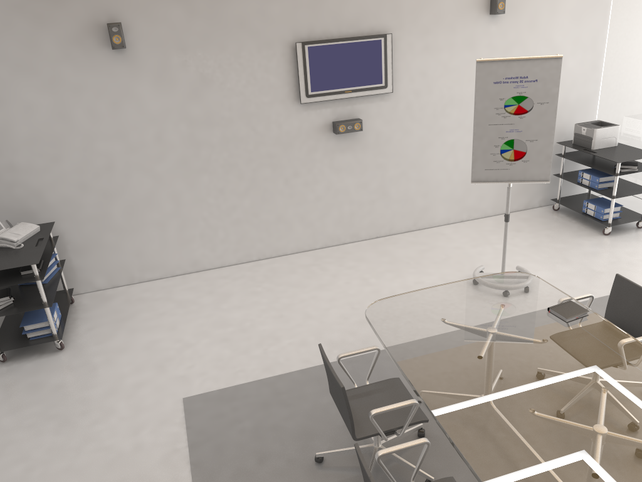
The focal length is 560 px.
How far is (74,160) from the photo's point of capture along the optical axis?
5261 millimetres

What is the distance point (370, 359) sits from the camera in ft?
14.4

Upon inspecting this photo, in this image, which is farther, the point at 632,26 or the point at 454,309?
the point at 632,26

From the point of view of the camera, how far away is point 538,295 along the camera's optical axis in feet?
12.2

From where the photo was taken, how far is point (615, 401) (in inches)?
108

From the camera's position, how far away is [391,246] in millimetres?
6304

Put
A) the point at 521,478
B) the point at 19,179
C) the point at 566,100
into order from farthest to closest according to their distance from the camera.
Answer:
the point at 566,100 → the point at 19,179 → the point at 521,478

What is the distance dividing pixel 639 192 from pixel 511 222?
1.36 m

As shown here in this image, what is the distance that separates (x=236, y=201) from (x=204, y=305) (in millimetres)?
1182

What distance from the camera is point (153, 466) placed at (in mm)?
3530

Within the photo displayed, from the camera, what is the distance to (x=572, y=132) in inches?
268

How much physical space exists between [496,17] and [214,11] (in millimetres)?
2989

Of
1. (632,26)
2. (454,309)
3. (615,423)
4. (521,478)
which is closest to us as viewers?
(521,478)

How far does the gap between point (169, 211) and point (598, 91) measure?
5206 millimetres

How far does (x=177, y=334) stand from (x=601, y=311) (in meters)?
3.69

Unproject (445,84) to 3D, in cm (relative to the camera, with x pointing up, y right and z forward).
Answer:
(171, 136, 608)

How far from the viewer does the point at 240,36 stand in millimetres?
5280

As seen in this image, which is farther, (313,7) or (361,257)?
(361,257)

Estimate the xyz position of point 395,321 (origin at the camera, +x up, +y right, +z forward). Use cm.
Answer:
(-51, 47, 355)

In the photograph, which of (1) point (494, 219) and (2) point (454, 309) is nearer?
(2) point (454, 309)

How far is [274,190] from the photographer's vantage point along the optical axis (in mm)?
5955

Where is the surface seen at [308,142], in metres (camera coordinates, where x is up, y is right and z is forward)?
(1.04, -0.13, 5.87)

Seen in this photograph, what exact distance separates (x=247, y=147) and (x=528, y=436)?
4.02 metres
